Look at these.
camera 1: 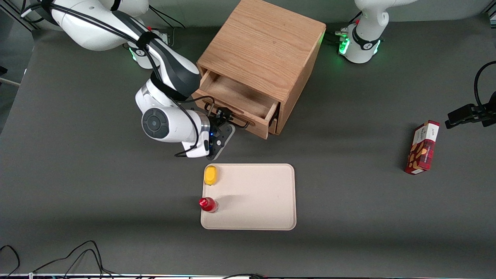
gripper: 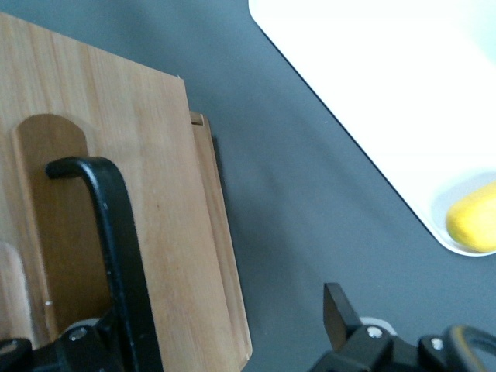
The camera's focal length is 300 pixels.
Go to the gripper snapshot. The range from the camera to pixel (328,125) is 346 mm.
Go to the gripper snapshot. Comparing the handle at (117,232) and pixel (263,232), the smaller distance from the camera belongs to the handle at (117,232).
